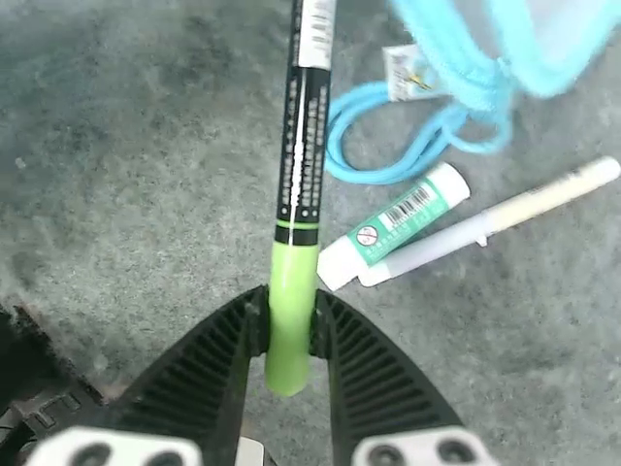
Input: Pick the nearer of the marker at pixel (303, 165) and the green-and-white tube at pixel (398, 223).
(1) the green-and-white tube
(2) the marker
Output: 2
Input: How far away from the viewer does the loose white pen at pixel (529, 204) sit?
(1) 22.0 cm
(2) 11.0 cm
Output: 1
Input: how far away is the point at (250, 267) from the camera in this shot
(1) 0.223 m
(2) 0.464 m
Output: 1
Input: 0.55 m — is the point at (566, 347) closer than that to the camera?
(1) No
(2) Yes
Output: 2
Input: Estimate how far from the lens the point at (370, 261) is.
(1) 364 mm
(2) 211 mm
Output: 2
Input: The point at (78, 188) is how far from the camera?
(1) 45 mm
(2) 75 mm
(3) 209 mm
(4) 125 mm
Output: 3
